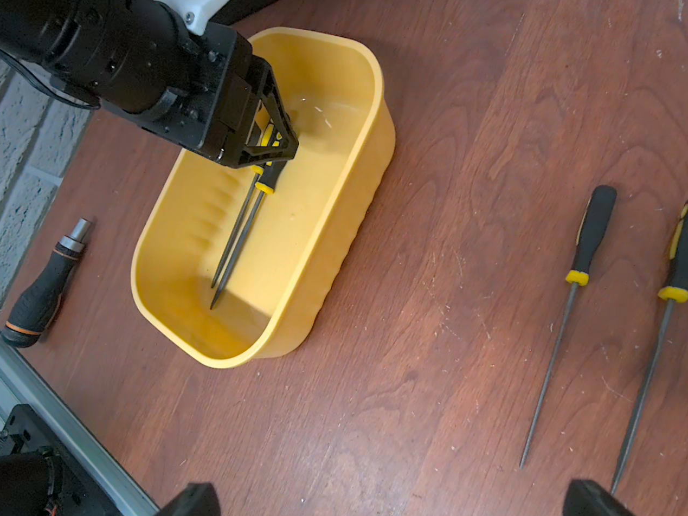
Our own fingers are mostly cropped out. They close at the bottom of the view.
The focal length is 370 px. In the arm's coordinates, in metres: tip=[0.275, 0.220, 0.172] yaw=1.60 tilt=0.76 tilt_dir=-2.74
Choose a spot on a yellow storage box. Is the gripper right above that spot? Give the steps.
Yellow storage box: pixel (307, 254)
Going straight down, the gripper lands at: (476, 435)
Error right in the image ≈ -0.098 m
Error up in the image ≈ 0.110 m
Image right, in the arm's axes = (cos(yaw), sin(yaw)) = (cos(1.60), sin(1.60)) = (-0.029, 1.000)
Image up, in the arm's axes = (-sin(yaw), cos(yaw)) = (-1.000, -0.029)
Move = error right × image right + error up × image up = -0.098 × (-0.029, 1.000) + 0.110 × (-1.000, -0.029) = (-0.107, -0.101) m
New position = tip + move = (0.275, 0.220) + (-0.107, -0.101) = (0.168, 0.119) m
Distance to move = √((-0.107)² + (-0.101)²) = 0.147 m
Lined up (within 0.02 m)? 0.147 ≥ 0.02, so no
